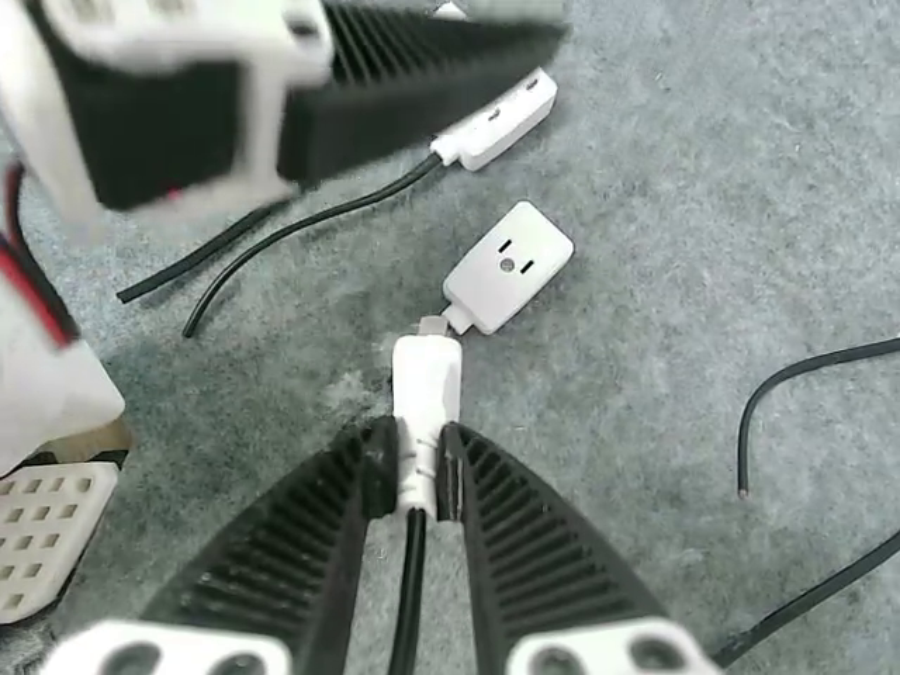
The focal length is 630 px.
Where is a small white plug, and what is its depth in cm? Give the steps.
Pixel: (426, 357)
Edge pixels: (395, 417), (459, 417)
Span in the image = 459 − 395 = 64 px
Physical span ≈ 1.4 cm
Depth = focal length × physical span / span in the image = 630 × 1.4 / 64 = 13.8 cm
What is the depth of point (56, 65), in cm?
7.9
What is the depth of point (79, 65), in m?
0.08
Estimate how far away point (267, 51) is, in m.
0.09
